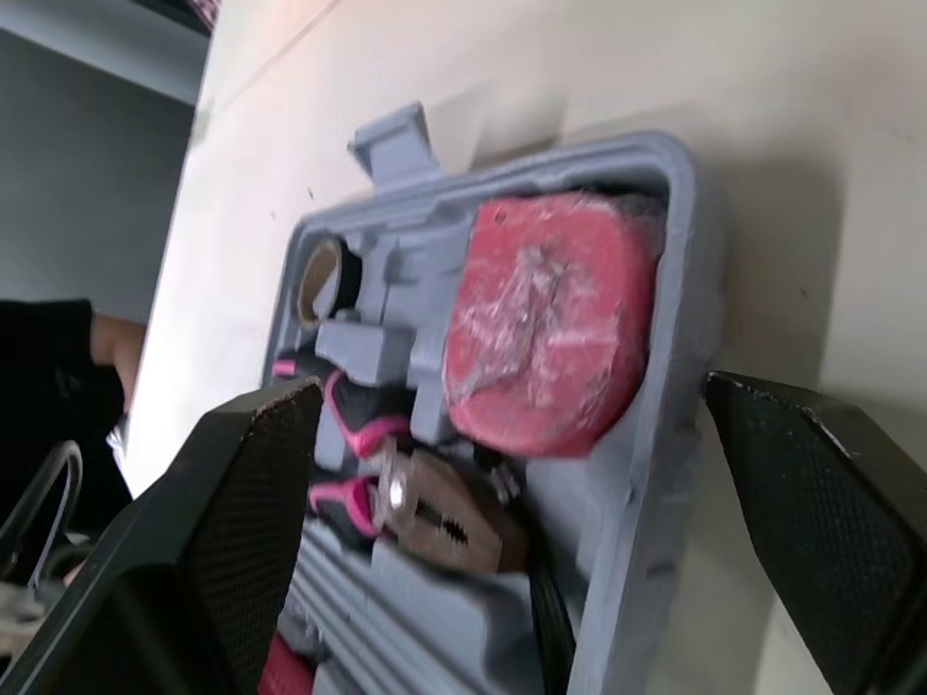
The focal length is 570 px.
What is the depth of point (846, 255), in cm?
9.0
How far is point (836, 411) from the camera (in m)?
0.072
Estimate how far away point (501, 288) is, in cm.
12.5
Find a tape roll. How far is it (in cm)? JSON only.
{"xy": [320, 278], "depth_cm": 23.5}
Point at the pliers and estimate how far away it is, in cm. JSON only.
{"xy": [433, 530], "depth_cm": 14.0}
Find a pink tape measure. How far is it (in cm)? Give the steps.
Position in the image: (542, 319)
Edge pixels: (531, 456), (566, 195)
Apparent span = √((566 - 531)² + (456 - 195)²) = 263 px
True span ≈ 5.4 cm
Distance = focal length × true span / apparent span = 570 × 5.4 / 263 = 11.7 cm
